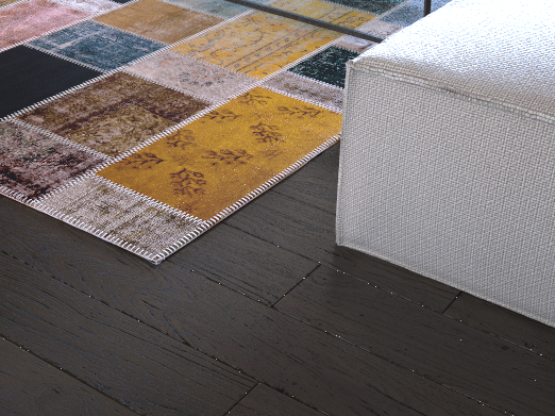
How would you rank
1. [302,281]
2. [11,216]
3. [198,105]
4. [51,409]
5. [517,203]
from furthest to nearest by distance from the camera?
[198,105] → [11,216] → [302,281] → [517,203] → [51,409]

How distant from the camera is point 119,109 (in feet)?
6.76

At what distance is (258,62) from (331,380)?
3.75 feet

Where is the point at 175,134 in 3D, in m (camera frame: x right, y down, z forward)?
(-0.21, -0.15, 1.97)

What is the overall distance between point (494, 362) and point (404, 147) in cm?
35

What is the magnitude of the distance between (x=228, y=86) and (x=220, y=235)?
617 mm

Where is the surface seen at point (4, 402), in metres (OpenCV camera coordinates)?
(-0.37, 0.26, 1.29)

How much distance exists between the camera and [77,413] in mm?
1280

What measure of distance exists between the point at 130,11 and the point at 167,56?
342mm

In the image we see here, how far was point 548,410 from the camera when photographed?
1321 millimetres

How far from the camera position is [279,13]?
8.43ft

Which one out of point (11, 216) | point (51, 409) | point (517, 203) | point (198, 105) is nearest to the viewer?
point (51, 409)

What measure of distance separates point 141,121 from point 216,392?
840 mm

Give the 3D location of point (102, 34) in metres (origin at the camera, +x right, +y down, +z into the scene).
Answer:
(-0.45, -0.45, 2.43)

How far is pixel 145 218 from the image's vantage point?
5.53 feet

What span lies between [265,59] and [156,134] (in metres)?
0.49

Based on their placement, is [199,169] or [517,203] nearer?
[517,203]

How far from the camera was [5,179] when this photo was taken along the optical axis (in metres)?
1.78

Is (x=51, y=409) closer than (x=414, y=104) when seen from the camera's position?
Yes

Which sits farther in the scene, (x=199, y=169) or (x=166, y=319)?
(x=199, y=169)

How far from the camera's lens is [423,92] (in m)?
1.43

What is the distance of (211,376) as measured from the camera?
135cm

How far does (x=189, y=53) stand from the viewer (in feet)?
7.70
